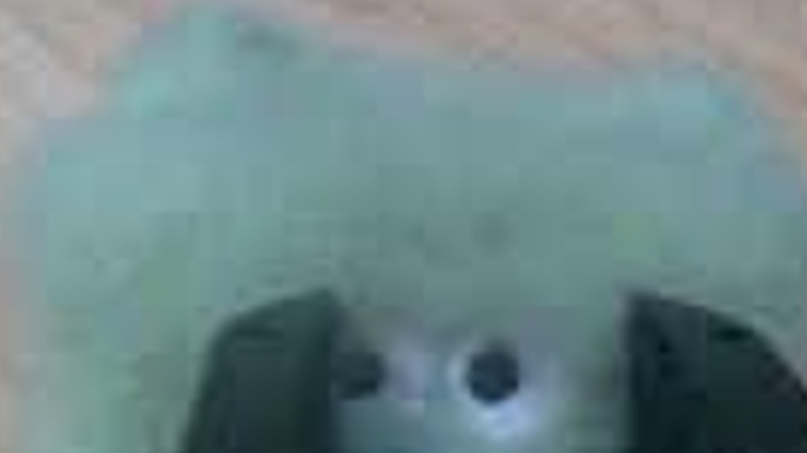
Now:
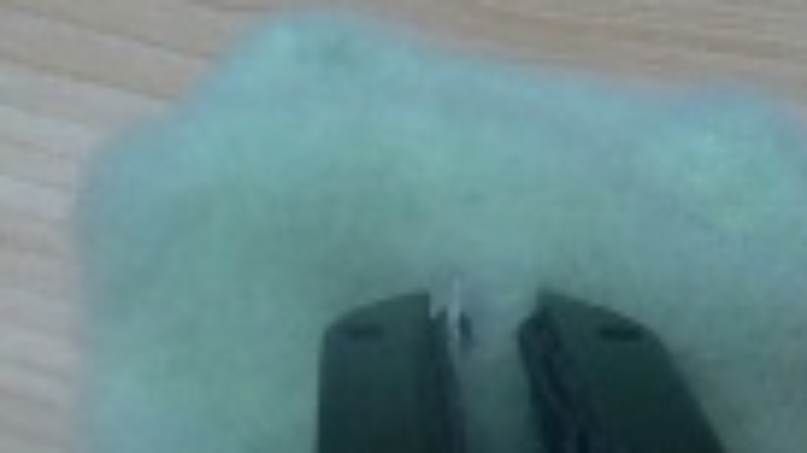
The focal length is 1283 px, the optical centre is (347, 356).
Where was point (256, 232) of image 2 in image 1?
moved
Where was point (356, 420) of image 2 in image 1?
on the gripper
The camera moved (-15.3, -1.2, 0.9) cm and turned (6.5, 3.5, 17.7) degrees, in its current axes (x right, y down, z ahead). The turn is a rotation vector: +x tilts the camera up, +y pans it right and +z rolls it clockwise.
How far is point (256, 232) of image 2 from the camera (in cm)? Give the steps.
Match in image 1: it moved, so can't triangulate
Depth by eye ~ 9.3 cm
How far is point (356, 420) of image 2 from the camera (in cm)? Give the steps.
Match in image 1: it moves with the camera, so can't triangulate
Depth by eye ~ 7.3 cm
